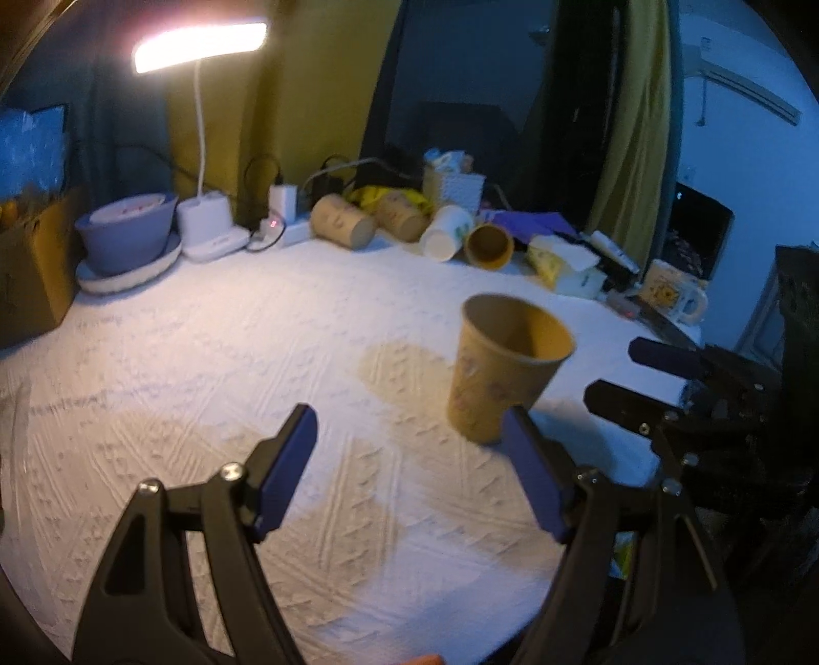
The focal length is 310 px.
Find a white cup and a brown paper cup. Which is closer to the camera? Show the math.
White cup: pixel (442, 241), depth ≈ 43.2 cm
Brown paper cup: pixel (504, 333), depth ≈ 21.5 cm
Compare the depths: 21.5 < 43.2
Closer to the camera: brown paper cup
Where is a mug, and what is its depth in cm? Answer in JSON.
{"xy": [669, 289], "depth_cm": 39.2}
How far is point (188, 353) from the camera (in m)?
0.218
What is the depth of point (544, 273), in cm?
43.7
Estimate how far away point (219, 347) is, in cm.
23.4
